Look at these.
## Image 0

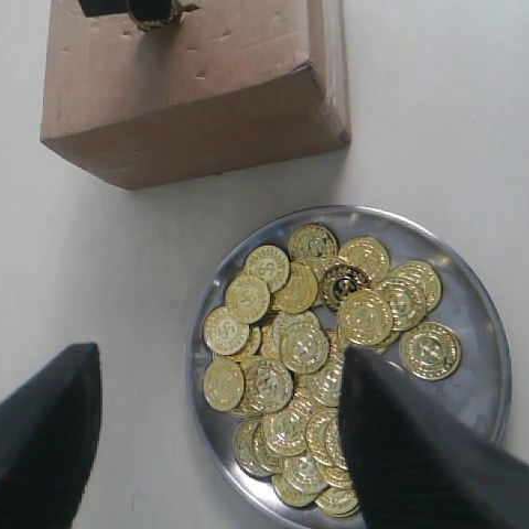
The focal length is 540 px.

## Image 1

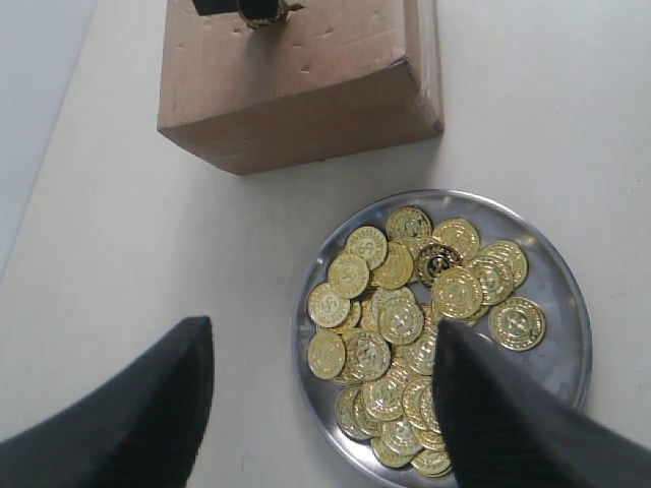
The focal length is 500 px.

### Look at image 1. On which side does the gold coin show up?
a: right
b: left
a

